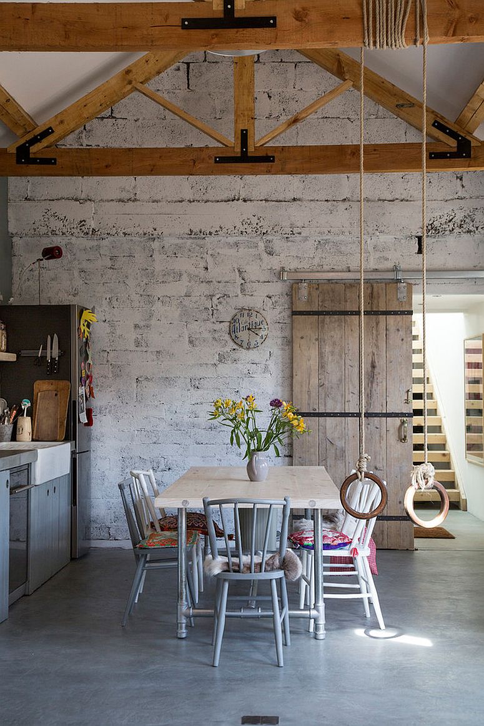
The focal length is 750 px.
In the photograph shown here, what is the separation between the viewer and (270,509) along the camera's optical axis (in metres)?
3.66

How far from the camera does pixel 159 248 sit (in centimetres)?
658

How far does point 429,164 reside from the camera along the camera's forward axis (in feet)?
18.6

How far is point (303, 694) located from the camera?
332cm

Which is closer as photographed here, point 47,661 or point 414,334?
point 47,661

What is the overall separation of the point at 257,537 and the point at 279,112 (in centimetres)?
389

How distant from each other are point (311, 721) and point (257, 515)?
5.25ft

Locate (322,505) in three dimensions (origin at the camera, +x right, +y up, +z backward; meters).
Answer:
(0.43, -0.76, -3.97)

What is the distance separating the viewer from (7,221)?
6.62 m

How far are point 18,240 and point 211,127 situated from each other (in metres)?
1.98

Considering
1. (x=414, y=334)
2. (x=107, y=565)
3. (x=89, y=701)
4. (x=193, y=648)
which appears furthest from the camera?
(x=414, y=334)

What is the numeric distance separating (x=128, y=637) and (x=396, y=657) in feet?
4.71

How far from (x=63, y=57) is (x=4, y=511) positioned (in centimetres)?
344

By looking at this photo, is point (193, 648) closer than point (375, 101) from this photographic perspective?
Yes

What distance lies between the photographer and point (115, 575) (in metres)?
5.53

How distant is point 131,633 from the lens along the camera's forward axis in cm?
417

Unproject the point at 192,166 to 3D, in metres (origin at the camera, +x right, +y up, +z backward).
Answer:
(-0.38, 1.51, -5.75)

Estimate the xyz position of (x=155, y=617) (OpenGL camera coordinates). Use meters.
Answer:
(-0.51, -1.52, -4.46)

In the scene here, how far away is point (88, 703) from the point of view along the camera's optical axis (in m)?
3.25

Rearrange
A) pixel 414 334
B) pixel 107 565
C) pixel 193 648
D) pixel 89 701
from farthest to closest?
pixel 414 334 → pixel 107 565 → pixel 193 648 → pixel 89 701

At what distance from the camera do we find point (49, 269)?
6633 mm

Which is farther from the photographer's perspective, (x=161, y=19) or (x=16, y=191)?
(x=16, y=191)

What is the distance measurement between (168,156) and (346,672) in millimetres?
3897
